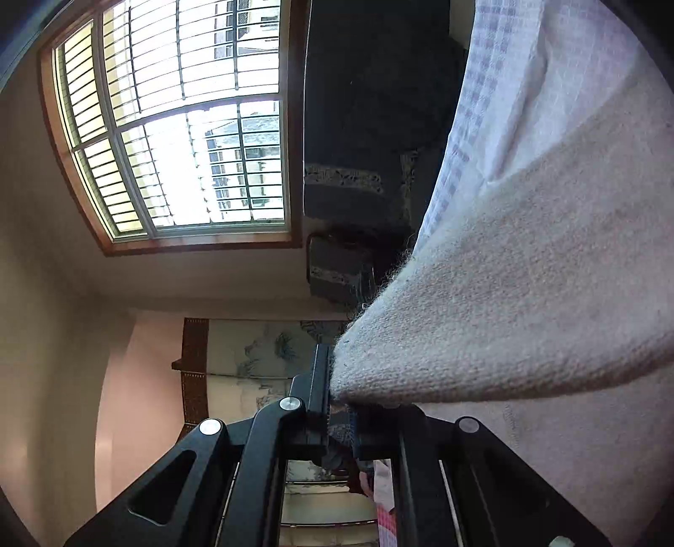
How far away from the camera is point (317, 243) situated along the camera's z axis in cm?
151.2

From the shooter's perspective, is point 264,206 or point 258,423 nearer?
point 258,423

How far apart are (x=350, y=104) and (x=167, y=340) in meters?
2.360

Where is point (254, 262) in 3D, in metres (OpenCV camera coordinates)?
(-0.598, -0.169, 1.830)

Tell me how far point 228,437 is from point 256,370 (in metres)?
2.120

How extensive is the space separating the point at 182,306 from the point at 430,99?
2430 millimetres

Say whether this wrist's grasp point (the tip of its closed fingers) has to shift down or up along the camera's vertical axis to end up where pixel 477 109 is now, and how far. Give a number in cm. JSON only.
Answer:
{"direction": "up", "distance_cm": 22.3}

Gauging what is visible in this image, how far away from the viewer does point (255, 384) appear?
1.948 meters

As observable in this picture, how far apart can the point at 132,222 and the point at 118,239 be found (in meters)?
0.196

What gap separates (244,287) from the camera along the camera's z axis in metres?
2.057

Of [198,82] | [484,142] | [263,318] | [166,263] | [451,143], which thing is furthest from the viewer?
[263,318]

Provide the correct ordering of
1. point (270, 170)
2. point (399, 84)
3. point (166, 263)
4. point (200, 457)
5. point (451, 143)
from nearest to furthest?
point (200, 457)
point (451, 143)
point (399, 84)
point (270, 170)
point (166, 263)

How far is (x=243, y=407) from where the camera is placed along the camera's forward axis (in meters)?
1.879

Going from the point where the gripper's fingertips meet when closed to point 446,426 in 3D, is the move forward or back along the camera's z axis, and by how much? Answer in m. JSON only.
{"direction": "back", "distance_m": 0.058}

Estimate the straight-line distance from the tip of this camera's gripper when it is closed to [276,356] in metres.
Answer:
2.045

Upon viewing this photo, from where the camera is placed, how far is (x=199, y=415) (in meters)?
1.813

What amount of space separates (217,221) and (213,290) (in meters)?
0.623

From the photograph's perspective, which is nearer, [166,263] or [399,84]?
[399,84]

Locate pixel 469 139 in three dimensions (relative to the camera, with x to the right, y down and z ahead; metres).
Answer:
(0.147, -0.161, 0.226)

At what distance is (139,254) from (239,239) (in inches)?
36.00

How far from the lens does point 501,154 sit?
0.179 metres

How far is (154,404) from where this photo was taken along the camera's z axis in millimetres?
1776

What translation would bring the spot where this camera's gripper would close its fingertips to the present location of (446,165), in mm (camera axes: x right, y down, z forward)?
(141, -192, 157)

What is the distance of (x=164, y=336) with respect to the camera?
2026mm

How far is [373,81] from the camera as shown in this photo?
0.673 m

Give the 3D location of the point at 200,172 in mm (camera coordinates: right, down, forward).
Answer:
(-893, -748, 1425)
